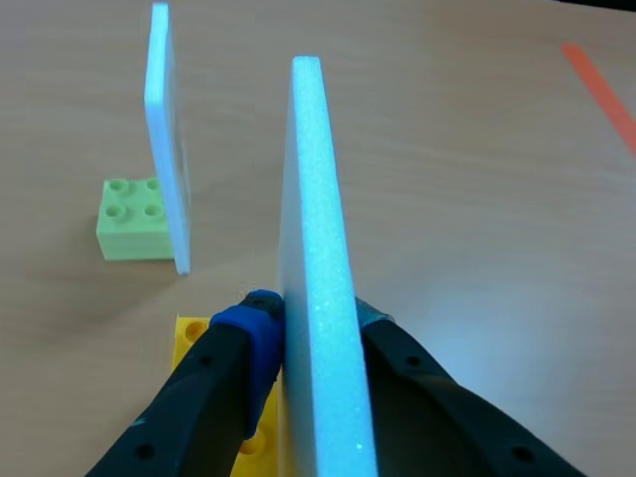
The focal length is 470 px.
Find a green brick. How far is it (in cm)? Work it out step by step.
Location: (131, 226)
Endpoints: (134, 180), (134, 259)
Span in pixels = 259 - 180 = 79 px
Real span ≈ 3.5 cm
Distance = focal length · real span / span in pixels = 470 · 3.5 / 79 = 20.8 cm
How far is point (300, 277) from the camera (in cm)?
9.3
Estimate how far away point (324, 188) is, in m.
0.098
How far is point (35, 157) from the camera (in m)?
0.245
